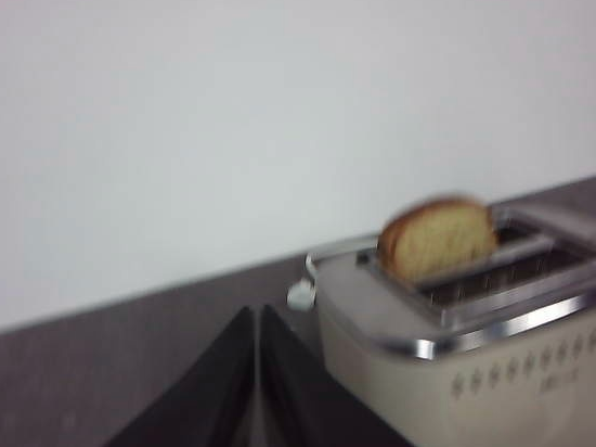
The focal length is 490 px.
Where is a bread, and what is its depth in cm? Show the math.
Position in the image: (448, 232)
Opposite edges: (379, 257), (490, 216)
Span in the image = √((490 − 379)² + (257 − 216)²) = 118 px
True span ≈ 10.2 cm
Depth = focal length × true span ÷ span in the image = 490 × 10.2 ÷ 118 = 42.4 cm
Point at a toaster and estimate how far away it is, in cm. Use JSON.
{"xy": [471, 358], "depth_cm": 31.6}
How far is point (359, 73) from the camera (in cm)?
80.7
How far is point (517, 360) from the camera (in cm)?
32.6
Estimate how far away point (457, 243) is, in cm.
41.8
